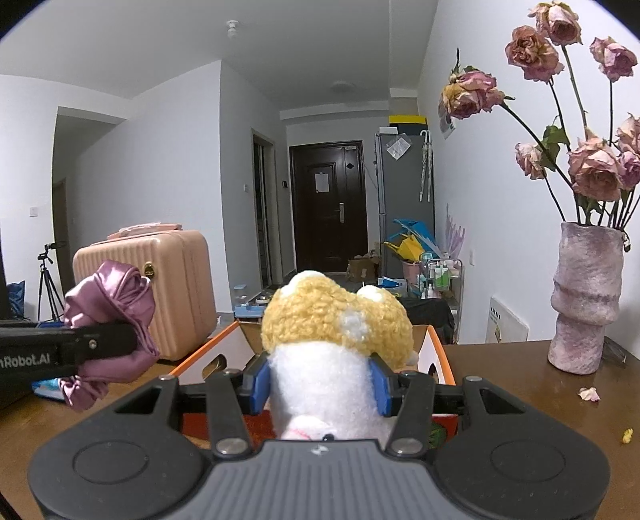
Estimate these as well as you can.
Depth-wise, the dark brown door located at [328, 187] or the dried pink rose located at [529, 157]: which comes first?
the dried pink rose
